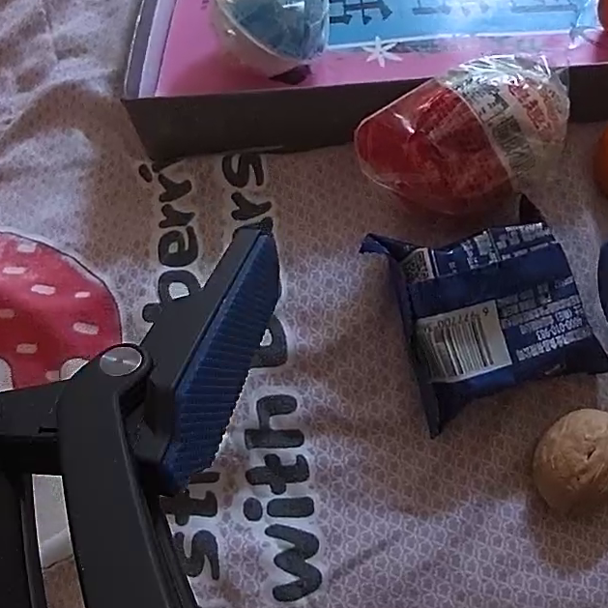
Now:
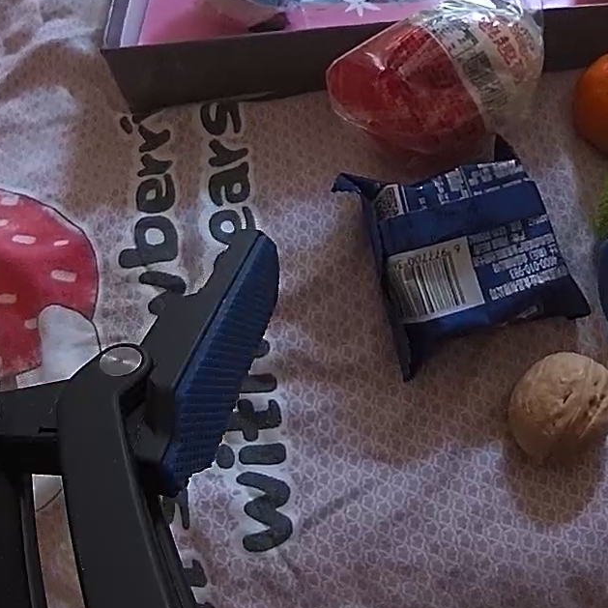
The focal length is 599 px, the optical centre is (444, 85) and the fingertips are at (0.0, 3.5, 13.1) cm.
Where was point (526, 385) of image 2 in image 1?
[551, 442]
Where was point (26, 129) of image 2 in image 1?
[41, 172]
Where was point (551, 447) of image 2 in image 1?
[574, 500]
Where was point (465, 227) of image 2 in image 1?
[493, 290]
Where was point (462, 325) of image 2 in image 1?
[490, 385]
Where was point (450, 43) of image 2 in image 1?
[481, 107]
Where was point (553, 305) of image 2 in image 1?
[576, 363]
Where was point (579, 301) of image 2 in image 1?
[601, 358]
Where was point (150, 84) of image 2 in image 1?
[169, 133]
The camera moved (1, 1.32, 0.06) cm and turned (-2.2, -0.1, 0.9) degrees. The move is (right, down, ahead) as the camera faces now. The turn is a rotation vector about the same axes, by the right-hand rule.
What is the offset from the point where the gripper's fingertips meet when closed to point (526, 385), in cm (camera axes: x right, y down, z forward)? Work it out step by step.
In image 1: (551, 442)
Lens distortion: too large to triangulate
Estimated depth ≈ 16.0 cm
Right of the camera ≈ 2.4 cm
Down from the camera ≈ 8.9 cm
From the fingertips = (right, down, depth) - fingertips = (2.4, 8.9, 16.0) - (0.0, 3.5, 13.1) = (2.4, 5.4, 2.9) cm
If I closed now, would that point be between the fingertips? no
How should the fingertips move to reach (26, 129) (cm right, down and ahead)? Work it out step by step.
In image 1: (41, 172)
Lens distortion: too large to triangulate
Estimated depth ≈ 21.7 cm
Right of the camera ≈ -18.5 cm
Down from the camera ≈ 1.9 cm
From the fingertips = (right, down, depth) - fingertips = (-18.5, 1.9, 21.7) - (0.0, 3.5, 13.1) = (-18.5, -1.6, 8.6) cm
If I closed now, would that point be between the fingertips? no
